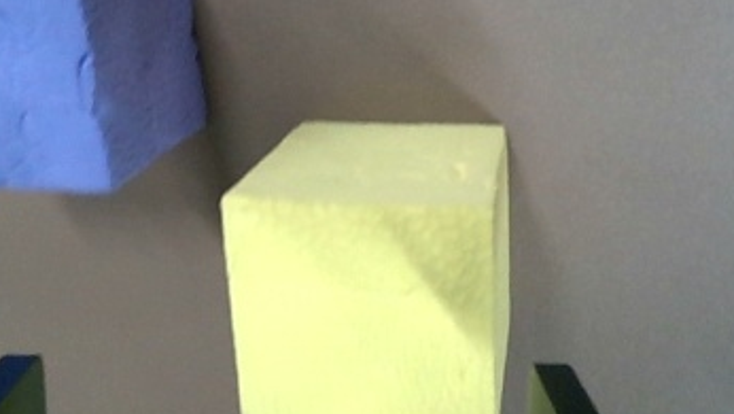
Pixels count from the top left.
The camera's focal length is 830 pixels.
In standard image pixel coordinates, would the check x(the bluish-purple cube at (39, 62)) < x(the yellow foam cube at (368, 228)) pass?
yes

A box must be placed so both the bluish-purple cube at (39, 62) and the yellow foam cube at (368, 228) are to its right in the image. Which one should it sit just beside, the yellow foam cube at (368, 228) or the bluish-purple cube at (39, 62)?
the bluish-purple cube

